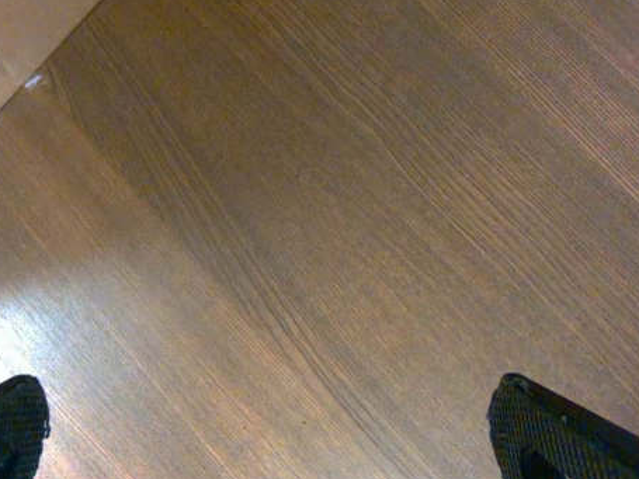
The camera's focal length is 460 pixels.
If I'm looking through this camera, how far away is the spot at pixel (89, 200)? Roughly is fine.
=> 39cm
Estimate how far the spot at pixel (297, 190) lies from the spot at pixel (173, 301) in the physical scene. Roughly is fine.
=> 14cm
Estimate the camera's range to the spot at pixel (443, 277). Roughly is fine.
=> 37cm
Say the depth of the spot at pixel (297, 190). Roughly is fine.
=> 38cm
